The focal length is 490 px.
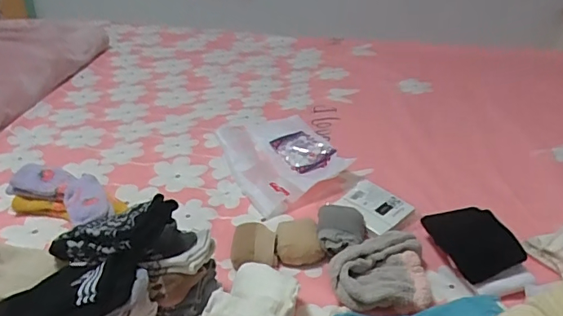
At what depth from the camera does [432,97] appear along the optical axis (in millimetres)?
1138

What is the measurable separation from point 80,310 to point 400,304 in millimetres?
366

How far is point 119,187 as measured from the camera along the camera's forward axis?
0.795m

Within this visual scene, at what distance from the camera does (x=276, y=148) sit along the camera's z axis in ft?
2.934

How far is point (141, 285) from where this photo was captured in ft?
1.688

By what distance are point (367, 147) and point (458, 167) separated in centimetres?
18.3

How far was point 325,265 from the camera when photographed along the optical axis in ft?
2.178

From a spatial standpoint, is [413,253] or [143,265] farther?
[413,253]

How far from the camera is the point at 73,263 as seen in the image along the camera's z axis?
1.893 feet

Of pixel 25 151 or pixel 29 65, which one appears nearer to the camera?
pixel 25 151

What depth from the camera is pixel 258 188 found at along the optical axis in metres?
0.794

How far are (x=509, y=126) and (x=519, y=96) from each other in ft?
0.266

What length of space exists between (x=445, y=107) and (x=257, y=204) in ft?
1.946

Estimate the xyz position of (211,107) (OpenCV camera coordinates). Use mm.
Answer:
(-144, -104, 1004)

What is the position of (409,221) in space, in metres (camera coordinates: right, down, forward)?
(0.195, 0.098, 0.741)

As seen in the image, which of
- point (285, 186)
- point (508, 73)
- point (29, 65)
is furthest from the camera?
point (508, 73)

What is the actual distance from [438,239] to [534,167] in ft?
1.065

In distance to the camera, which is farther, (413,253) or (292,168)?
(292,168)

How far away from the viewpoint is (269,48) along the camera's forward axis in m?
1.232

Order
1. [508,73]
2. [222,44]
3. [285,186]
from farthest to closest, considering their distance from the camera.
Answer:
1. [222,44]
2. [508,73]
3. [285,186]

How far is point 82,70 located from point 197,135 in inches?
14.06

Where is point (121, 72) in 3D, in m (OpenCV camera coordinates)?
(-0.359, -0.193, 1.088)

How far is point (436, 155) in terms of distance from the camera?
88.1cm
